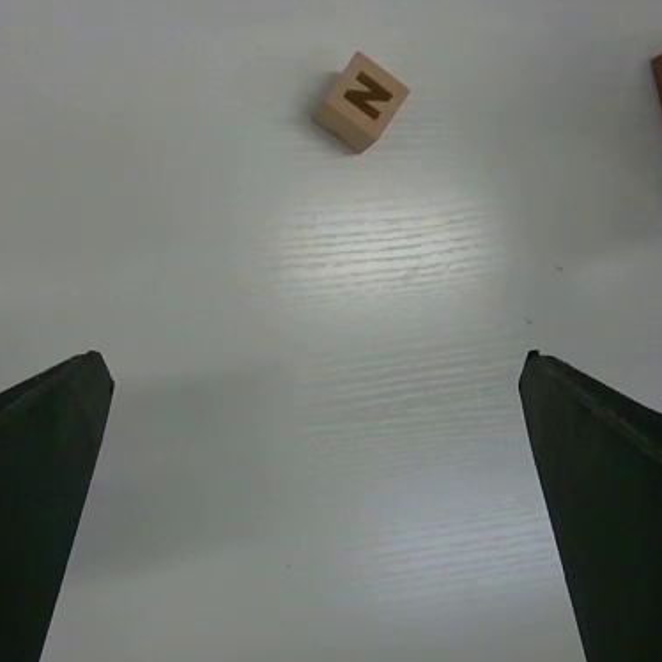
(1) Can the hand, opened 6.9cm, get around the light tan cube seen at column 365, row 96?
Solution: Yes
